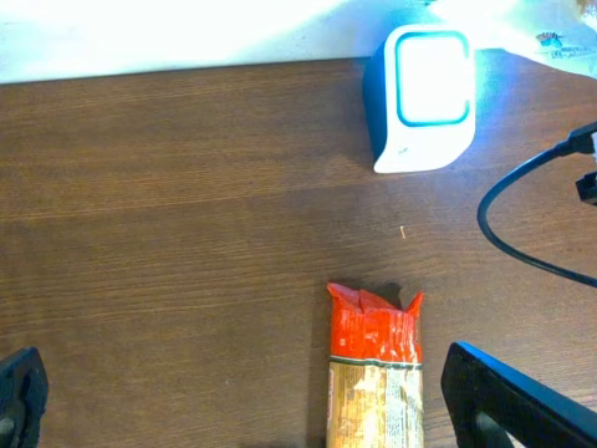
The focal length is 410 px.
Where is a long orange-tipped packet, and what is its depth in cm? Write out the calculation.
Position in the image: (374, 415)
Opposite edges: (330, 365), (421, 365)
Size in pixels = 421 - 330 = 91 px
Actual size: about 8.0 cm
Distance from the camera = focal length * actual size / size in pixels = 410 * 8.0 / 91 = 36.0 cm
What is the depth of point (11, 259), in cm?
37.9
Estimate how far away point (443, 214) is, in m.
0.43
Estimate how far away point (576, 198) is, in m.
0.45
